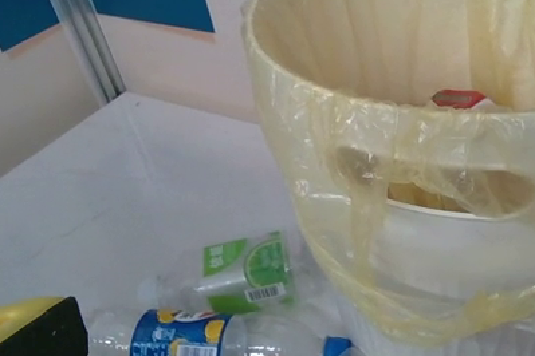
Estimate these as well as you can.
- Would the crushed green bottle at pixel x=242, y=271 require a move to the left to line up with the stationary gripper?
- No
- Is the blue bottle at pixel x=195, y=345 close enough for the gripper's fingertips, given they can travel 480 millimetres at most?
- Yes
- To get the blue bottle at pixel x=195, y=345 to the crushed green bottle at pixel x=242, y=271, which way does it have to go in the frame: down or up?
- Up
